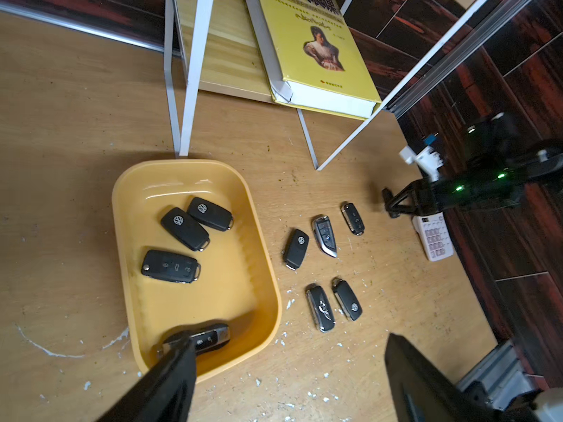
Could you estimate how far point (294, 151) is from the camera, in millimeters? Around 529 millimeters.
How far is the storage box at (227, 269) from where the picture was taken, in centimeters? That's 36.0 centimeters.
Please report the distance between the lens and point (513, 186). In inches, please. 13.5 inches from the camera.
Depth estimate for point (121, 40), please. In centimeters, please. 44.0 centimeters, roughly.
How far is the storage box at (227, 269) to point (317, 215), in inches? roughly 8.6 inches
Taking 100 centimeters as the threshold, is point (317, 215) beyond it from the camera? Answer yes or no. no
